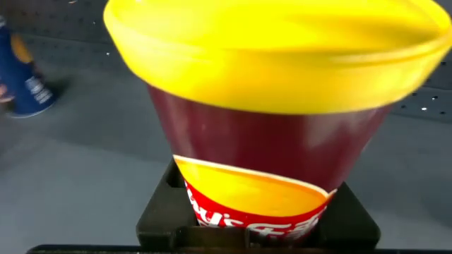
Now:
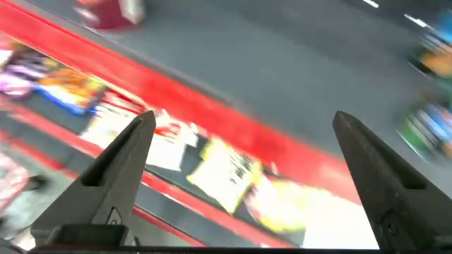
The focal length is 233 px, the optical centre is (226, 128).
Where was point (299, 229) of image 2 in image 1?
out of view
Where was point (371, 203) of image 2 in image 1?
on the gripper
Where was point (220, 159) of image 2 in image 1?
out of view
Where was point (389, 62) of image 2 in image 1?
out of view
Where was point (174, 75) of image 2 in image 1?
out of view
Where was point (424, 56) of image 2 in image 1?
out of view
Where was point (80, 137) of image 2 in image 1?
out of view
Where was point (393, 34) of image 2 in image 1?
out of view
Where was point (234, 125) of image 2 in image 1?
out of view
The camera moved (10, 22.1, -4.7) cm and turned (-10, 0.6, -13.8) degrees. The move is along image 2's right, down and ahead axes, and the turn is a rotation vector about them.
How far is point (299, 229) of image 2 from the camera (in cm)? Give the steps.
Same point in image 1: out of view, so can't triangulate
Depth ≈ 60.4 cm
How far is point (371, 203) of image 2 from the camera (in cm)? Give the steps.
Same point in image 1: it moves with the camera, so can't triangulate
Depth ≈ 9.0 cm
